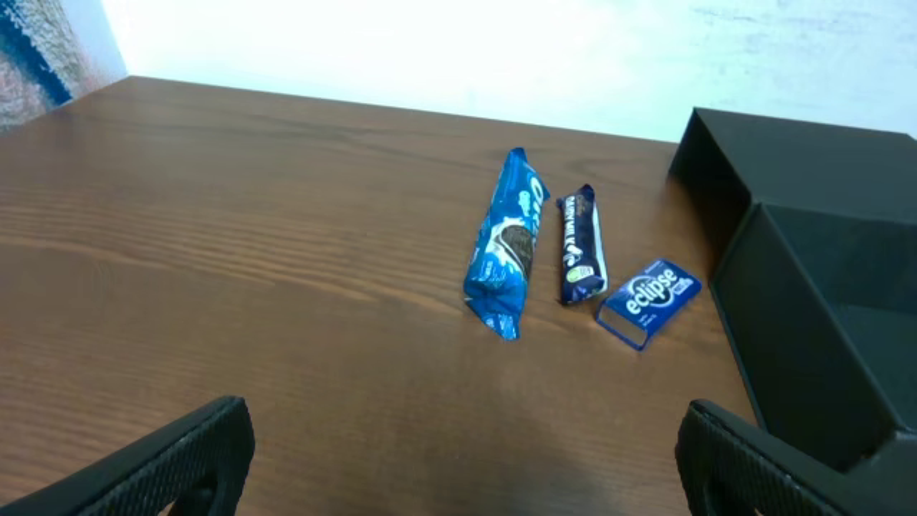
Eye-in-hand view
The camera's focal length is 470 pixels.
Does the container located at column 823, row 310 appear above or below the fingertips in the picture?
above
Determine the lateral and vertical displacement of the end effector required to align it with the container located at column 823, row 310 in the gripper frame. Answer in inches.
7.4 inches to the right, then 2.2 inches down
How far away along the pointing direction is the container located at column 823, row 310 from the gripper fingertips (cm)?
13.3 centimeters
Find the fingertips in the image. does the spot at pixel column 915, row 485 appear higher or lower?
lower
